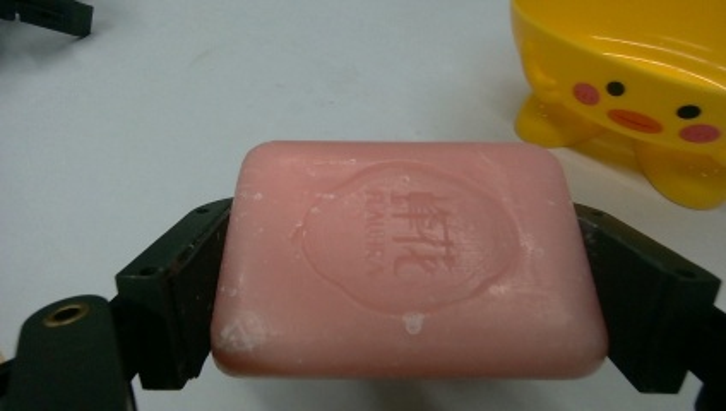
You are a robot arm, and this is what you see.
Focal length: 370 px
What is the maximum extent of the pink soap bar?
Roughly 2.8 inches.

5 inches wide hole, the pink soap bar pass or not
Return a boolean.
True

